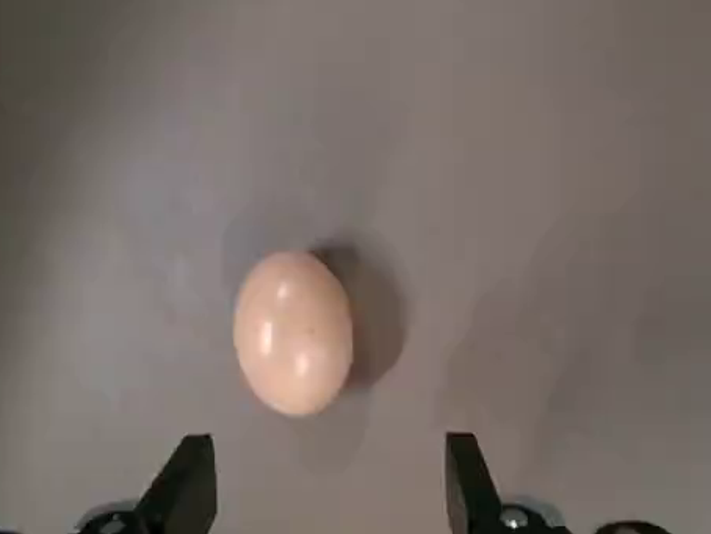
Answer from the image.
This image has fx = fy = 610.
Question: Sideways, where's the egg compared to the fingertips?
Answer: left by 17 millimetres

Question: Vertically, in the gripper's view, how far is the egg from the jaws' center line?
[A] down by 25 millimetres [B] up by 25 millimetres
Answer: [B]

